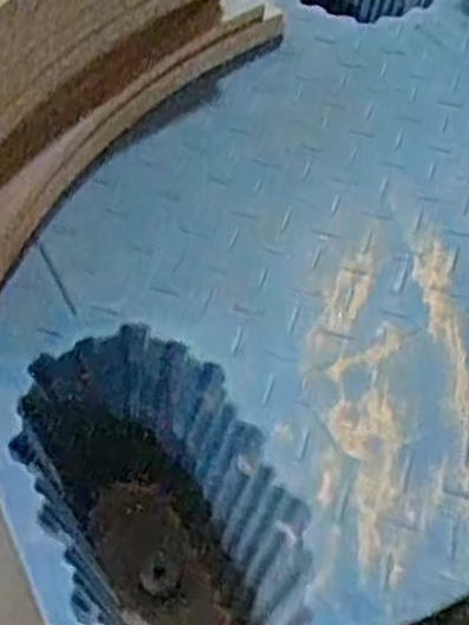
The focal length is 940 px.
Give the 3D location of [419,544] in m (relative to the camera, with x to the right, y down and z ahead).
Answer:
(0.101, 0.126, 0.539)

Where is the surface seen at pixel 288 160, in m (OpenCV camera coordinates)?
(0.043, -0.123, 0.752)

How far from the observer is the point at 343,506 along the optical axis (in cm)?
55.1

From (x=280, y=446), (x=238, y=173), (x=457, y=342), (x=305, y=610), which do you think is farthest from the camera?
(x=238, y=173)

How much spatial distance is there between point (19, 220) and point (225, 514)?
9.99 inches

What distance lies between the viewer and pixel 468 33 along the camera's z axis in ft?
2.855

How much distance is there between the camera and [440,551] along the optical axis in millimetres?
539

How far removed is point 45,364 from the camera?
0.613 meters

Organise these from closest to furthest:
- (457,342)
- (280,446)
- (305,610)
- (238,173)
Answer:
1. (305,610)
2. (280,446)
3. (457,342)
4. (238,173)

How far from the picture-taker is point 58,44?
70.4 cm

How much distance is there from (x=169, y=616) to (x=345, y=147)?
38.3 cm

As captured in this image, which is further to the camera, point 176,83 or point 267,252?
point 176,83

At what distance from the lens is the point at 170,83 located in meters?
0.795

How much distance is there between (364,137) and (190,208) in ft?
0.555

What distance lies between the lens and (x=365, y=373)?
0.616 meters

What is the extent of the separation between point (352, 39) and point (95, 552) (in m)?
0.517

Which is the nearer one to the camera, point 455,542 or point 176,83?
point 455,542

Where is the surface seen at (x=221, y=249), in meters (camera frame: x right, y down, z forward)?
(-0.010, -0.046, 0.680)

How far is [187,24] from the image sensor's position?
0.806 meters

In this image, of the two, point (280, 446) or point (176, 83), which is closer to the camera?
point (280, 446)

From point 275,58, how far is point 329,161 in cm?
14.7

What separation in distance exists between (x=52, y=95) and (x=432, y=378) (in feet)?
1.145

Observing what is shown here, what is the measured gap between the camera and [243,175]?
0.736 m
